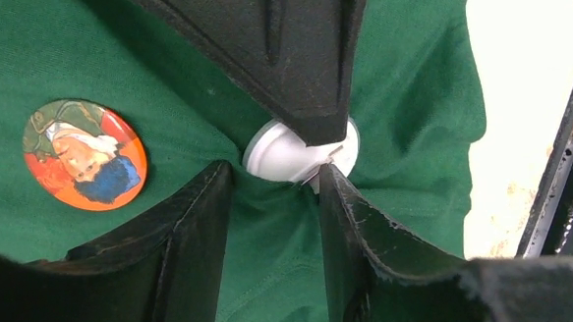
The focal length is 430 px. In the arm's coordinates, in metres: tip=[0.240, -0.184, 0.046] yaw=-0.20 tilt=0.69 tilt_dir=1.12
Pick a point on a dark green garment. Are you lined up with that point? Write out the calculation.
Dark green garment: at (5, 35)
Going straight down, the gripper lands at: (275, 171)
Error right in the picture ≈ -0.093 m
Error up in the picture ≈ 0.046 m
Picture right, in the arm's axes = (cos(yaw), sin(yaw)) = (cos(-0.20), sin(-0.20)) = (0.980, -0.199)
Picture up, in the arm's axes = (-sin(yaw), cos(yaw)) = (0.199, 0.980)
Move = error right · picture right + error up · picture up = -0.093 · (0.980, -0.199) + 0.046 · (0.199, 0.980) = (-0.082, 0.064) m
Goal = tip + move = (0.240, -0.184) + (-0.082, 0.064) = (0.158, -0.120) m
Distance to move = √((-0.082)² + 0.064²) = 0.104 m
Lined up (within 0.02 m)? 0.104 ≥ 0.02, so no
